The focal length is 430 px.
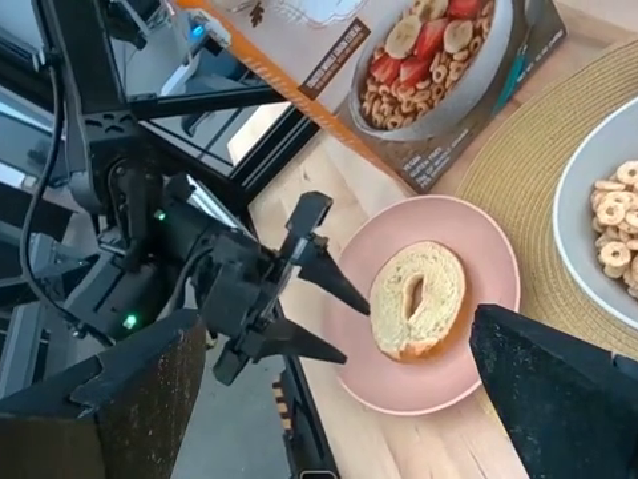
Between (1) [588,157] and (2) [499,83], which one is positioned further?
(2) [499,83]

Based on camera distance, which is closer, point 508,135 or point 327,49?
point 327,49

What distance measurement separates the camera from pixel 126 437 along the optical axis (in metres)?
0.066

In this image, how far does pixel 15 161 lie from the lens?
11.478 feet

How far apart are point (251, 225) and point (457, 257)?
1.117 feet

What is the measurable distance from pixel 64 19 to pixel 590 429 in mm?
371

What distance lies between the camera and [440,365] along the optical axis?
357 mm

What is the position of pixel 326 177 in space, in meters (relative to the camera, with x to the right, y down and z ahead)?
(0.009, -0.080, 0.562)

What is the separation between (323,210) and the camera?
35.4cm

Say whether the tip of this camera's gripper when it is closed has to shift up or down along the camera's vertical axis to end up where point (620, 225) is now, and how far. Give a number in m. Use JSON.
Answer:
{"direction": "up", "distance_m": 0.028}

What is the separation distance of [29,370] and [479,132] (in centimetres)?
197.7

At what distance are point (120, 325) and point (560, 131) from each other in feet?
1.309

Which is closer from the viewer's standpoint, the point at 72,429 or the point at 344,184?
the point at 72,429

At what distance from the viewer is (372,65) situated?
340 millimetres

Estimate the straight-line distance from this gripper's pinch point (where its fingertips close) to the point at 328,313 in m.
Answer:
0.362

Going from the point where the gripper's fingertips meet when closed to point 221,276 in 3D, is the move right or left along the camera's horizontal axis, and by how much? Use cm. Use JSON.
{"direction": "left", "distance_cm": 7.6}

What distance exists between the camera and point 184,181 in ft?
1.311

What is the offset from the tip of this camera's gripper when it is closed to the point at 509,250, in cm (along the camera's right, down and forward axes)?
(13.8, -1.1, 22.3)

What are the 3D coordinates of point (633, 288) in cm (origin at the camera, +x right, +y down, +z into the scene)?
(19.5, 3.0, 27.3)

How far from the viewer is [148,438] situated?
74 mm

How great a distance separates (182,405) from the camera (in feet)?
0.290

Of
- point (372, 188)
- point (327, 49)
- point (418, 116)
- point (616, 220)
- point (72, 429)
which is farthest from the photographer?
point (372, 188)

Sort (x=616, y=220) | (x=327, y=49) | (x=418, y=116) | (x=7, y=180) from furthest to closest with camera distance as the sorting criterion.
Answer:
(x=7, y=180)
(x=418, y=116)
(x=327, y=49)
(x=616, y=220)

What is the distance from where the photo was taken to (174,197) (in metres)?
0.373

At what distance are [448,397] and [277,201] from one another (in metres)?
0.370

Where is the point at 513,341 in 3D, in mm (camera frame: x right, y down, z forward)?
(41, 22, 92)

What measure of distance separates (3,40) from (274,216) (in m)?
0.358
